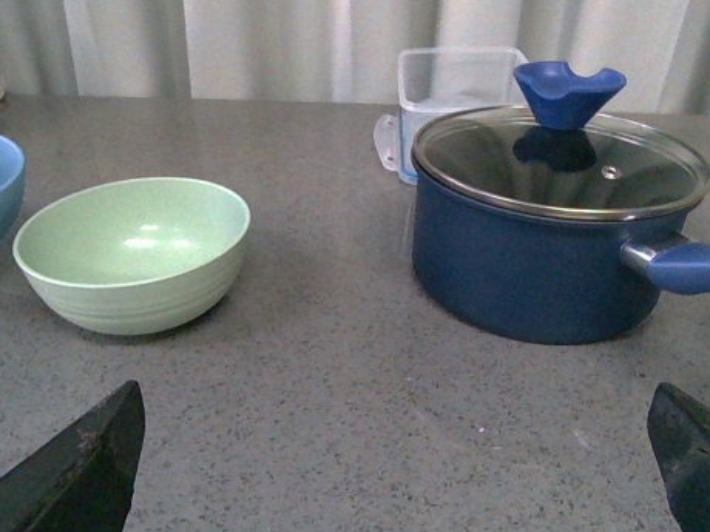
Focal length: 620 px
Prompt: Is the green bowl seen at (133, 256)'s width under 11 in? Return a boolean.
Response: true

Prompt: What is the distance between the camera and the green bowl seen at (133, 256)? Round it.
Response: roughly 42 cm

